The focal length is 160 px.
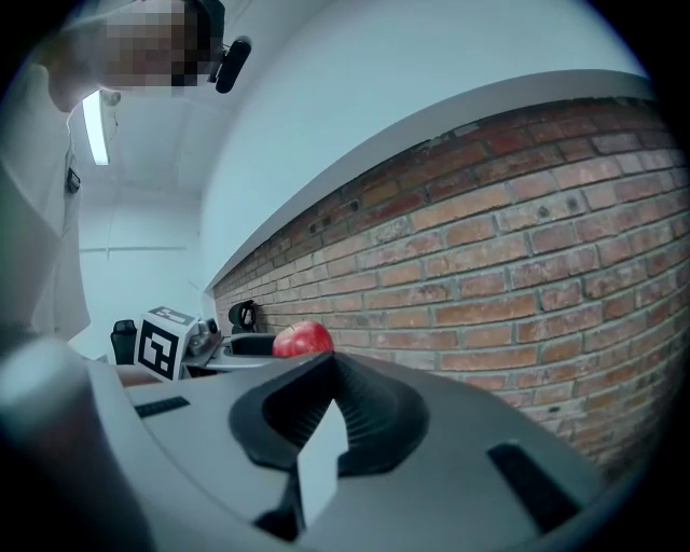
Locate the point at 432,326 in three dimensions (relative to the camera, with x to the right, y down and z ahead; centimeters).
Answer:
(21.4, 12.0, 34.7)

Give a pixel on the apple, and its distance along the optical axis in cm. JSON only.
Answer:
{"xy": [302, 340], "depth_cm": 18.5}

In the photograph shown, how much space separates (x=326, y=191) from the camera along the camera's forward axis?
0.451m

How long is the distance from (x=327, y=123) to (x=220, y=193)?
1.201 metres

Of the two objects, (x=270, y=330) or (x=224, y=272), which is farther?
(x=224, y=272)

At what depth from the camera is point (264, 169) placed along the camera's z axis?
0.547 meters

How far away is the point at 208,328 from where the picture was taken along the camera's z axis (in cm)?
17.4

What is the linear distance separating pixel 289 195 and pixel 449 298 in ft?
1.644

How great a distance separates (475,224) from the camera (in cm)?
27.9

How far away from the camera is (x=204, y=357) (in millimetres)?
138

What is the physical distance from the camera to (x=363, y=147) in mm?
296

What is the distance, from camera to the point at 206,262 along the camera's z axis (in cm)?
150.2

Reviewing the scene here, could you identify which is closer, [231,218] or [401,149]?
[401,149]

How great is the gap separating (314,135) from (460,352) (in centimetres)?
66.7

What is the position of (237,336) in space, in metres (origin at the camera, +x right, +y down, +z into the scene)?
(-0.158, 0.093, 0.214)

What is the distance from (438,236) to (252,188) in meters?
0.736

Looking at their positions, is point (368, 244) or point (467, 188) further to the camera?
point (368, 244)

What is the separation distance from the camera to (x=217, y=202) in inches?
43.95
